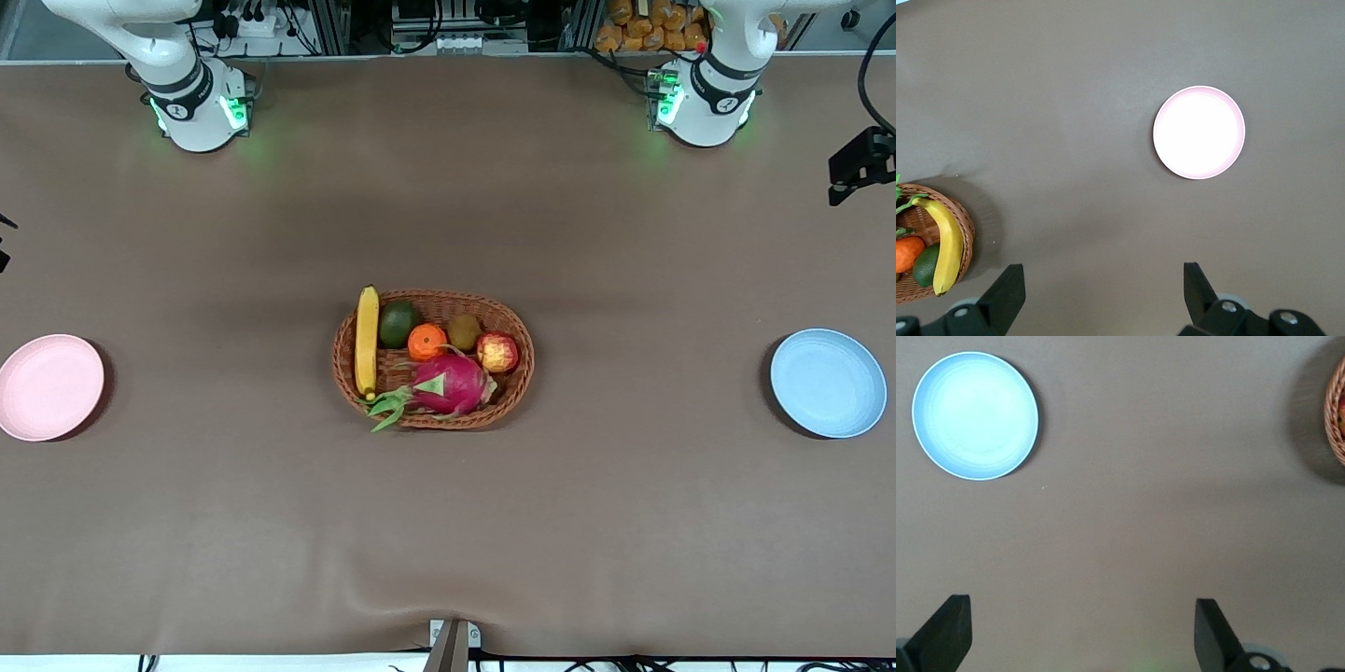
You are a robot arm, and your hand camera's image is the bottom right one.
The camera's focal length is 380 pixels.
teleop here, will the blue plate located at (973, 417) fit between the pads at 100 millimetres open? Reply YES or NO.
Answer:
NO
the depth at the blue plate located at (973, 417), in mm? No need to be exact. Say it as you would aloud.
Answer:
six hundred nine millimetres
